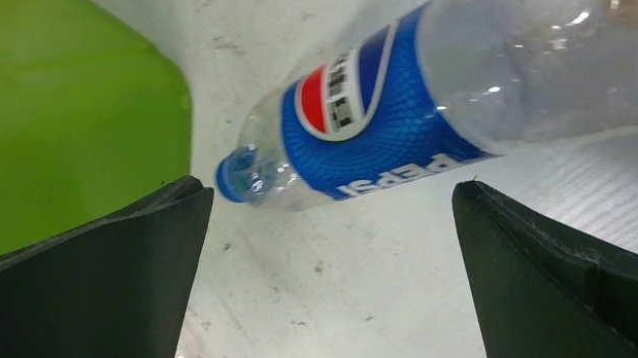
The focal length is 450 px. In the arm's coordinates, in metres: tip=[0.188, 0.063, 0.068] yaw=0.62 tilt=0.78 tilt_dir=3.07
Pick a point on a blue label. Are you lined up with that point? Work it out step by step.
Blue label: at (370, 140)
Spot straight below the gripper: (356, 167)
Gap right in the image ≈ 0.007 m
Gap up in the image ≈ 0.013 m
Image right, in the arm's axes = (cos(yaw), sin(yaw)) = (cos(0.62), sin(0.62)) = (0.814, 0.581)
Image up, in the arm's axes = (-sin(yaw), cos(yaw)) = (-0.581, 0.814)
Move = gap right × image right + gap up × image up = 0.007 × (0.814, 0.581) + 0.013 × (-0.581, 0.814) = (-0.002, 0.015) m
Target = tip + move = (0.188, 0.063) + (-0.002, 0.015) = (0.186, 0.078) m
Length of the move = √((-0.002)² + 0.015²) = 0.015 m
Lined up (within 0.02 m)? 0.015 < 0.02, so yes
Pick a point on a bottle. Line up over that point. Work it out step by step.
Bottle: at (580, 40)
Spot straight below the gripper: (356, 167)
Gap right in the image ≈ 0.058 m
Gap up in the image ≈ 0.047 m
Image right, in the arm's axes = (cos(yaw), sin(yaw)) = (cos(0.62), sin(0.62)) = (0.814, 0.581)
Image up, in the arm's axes = (-sin(yaw), cos(yaw)) = (-0.581, 0.814)
Move = gap right × image right + gap up × image up = 0.058 × (0.814, 0.581) + 0.047 × (-0.581, 0.814) = (0.020, 0.072) m
Target = tip + move = (0.188, 0.063) + (0.020, 0.072) = (0.208, 0.135) m
Length of the move = √(0.020² + 0.072²) = 0.075 m
Lined up already (within 0.02 m)? 0.075 ≥ 0.02, so no
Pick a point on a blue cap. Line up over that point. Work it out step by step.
Blue cap: at (222, 177)
Spot straight below the gripper: (356, 167)
Gap right in the image ≈ -0.103 m
Gap up in the image ≈ -0.048 m
Image right, in the arm's axes = (cos(yaw), sin(yaw)) = (cos(0.62), sin(0.62)) = (0.814, 0.581)
Image up, in the arm's axes = (-sin(yaw), cos(yaw)) = (-0.581, 0.814)
Move = gap right × image right + gap up × image up = -0.103 × (0.814, 0.581) + (-0.048) × (-0.581, 0.814) = (-0.056, -0.099) m
Target = tip + move = (0.188, 0.063) + (-0.056, -0.099) = (0.132, -0.036) m
Length of the move = √((-0.056)² + (-0.099)²) = 0.114 m
Lined up already (within 0.02 m)? 0.114 ≥ 0.02, so no
